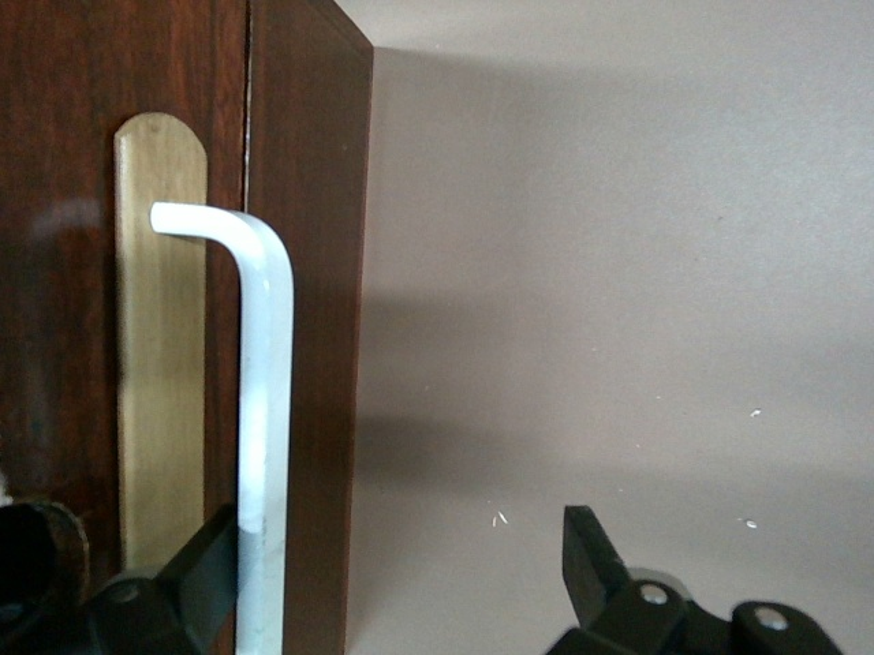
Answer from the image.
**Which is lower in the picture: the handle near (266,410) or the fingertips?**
the fingertips

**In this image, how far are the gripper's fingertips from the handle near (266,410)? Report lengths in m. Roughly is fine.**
0.06

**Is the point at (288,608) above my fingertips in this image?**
no

